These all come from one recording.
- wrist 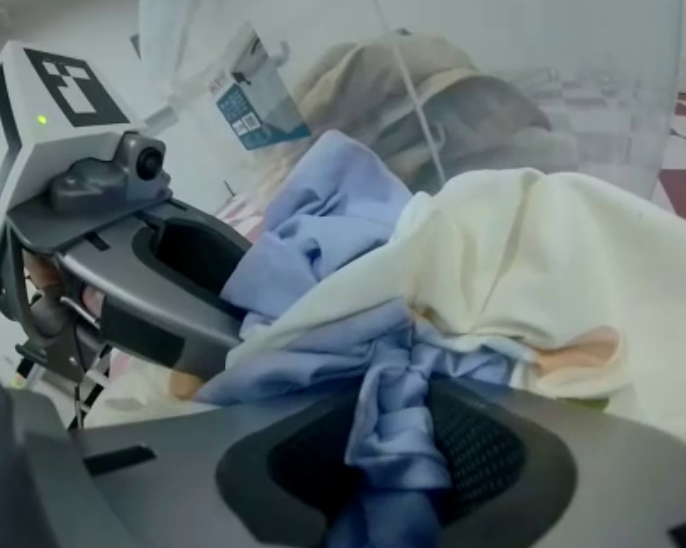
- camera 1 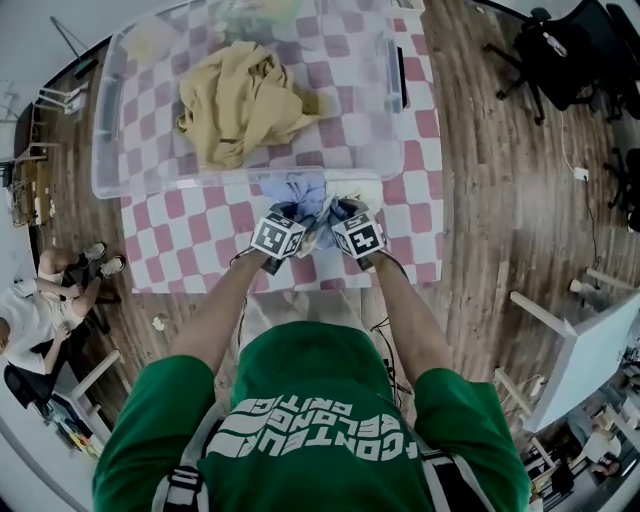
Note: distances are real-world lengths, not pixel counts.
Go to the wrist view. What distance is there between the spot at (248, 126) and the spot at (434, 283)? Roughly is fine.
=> 268 mm.
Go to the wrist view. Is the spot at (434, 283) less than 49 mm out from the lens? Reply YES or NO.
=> NO.
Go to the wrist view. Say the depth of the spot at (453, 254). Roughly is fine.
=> 101 mm.
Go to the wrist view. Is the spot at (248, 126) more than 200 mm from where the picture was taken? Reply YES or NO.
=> YES.
